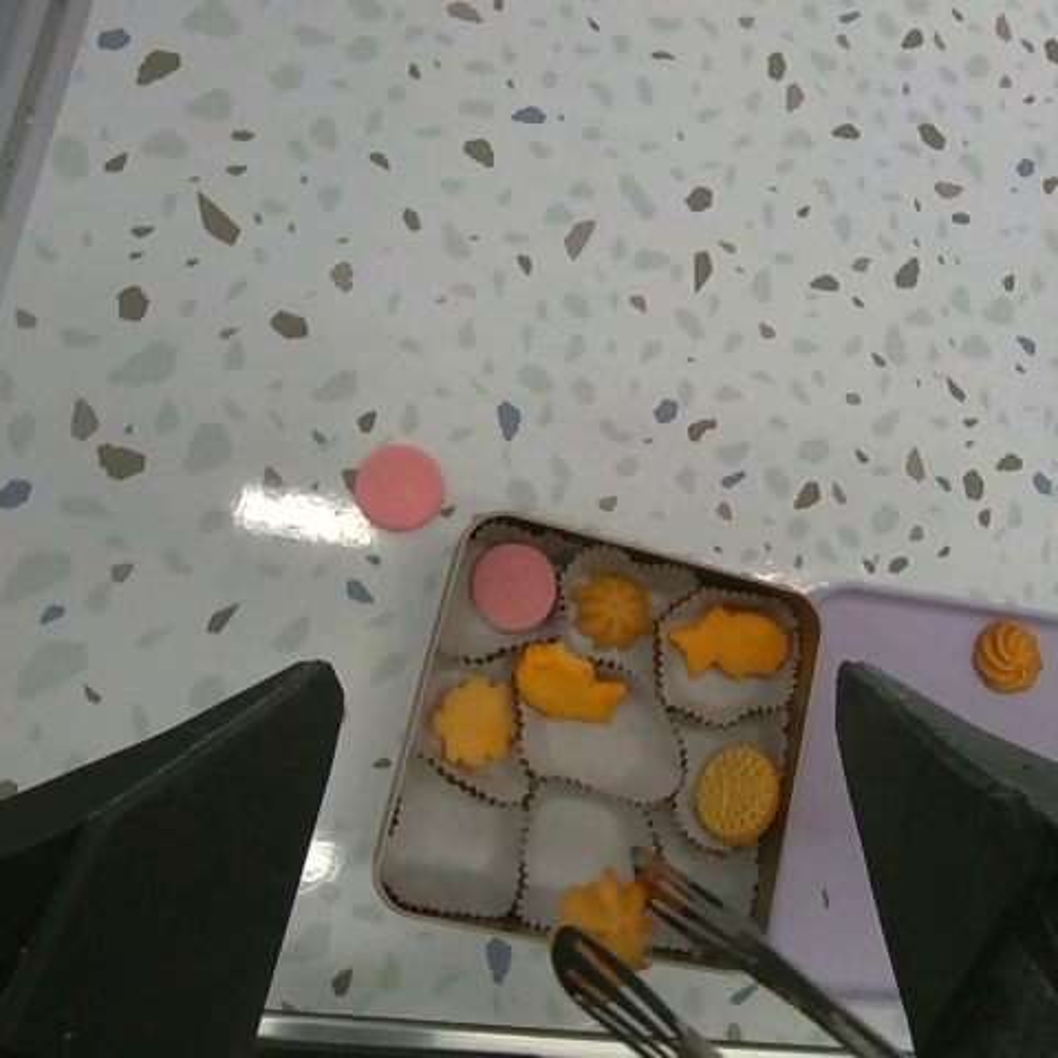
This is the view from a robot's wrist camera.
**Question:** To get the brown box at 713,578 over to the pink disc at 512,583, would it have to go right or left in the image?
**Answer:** left

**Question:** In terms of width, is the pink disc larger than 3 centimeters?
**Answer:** yes

